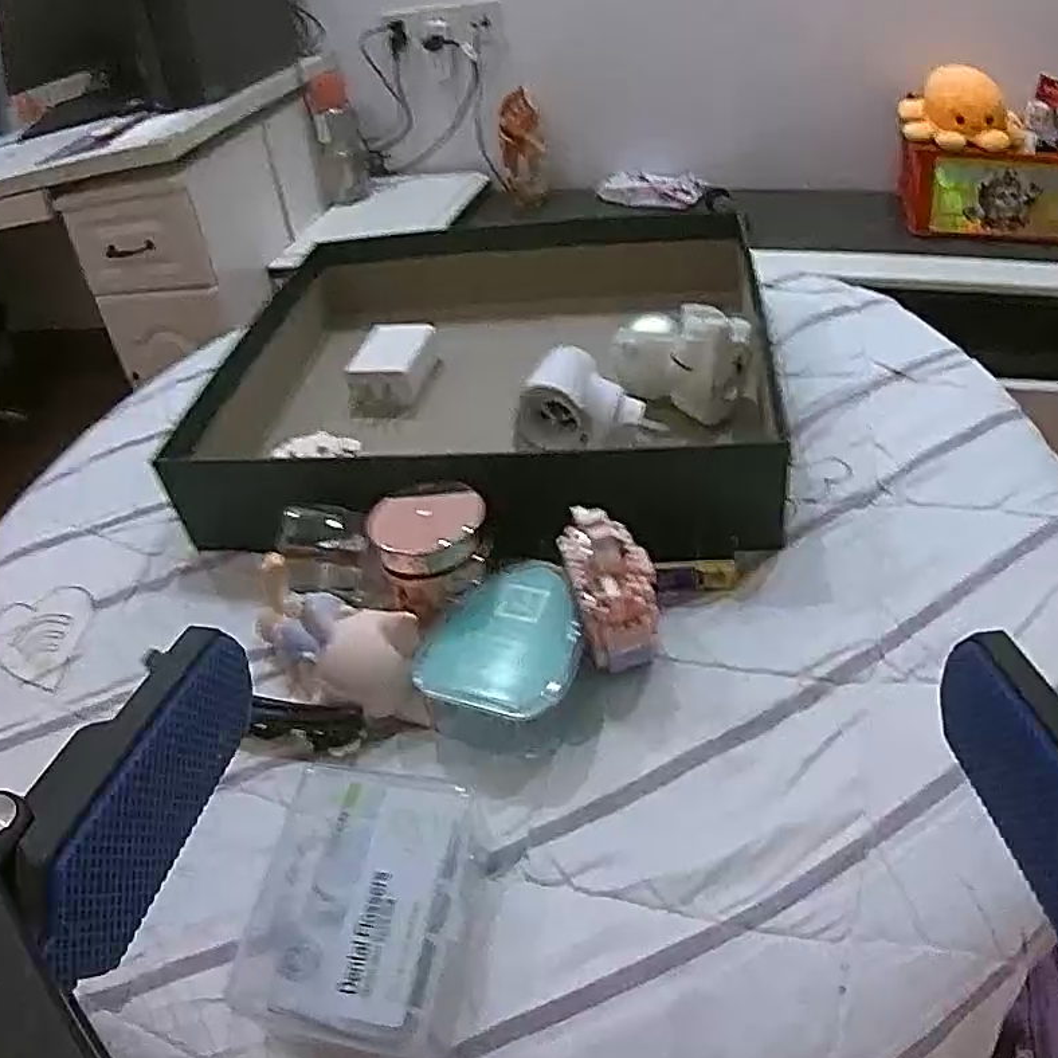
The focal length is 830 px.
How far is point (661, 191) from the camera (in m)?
1.469
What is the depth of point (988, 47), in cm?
126.4
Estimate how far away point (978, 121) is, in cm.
115.7
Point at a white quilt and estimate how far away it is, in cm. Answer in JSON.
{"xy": [751, 960], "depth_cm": 19.3}
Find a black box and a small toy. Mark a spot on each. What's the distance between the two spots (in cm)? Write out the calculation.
Black box: at (505, 293), depth ≈ 52.8 cm
Small toy: at (608, 572), depth ≈ 27.1 cm
Difference across the image ≈ 14.1 cm
Depth difference = 52.8 - 27.1 = 25.7 cm
Total distance = √(difference across the image² + depth difference²) = √(14.1² + 25.7²) = 29.3 cm
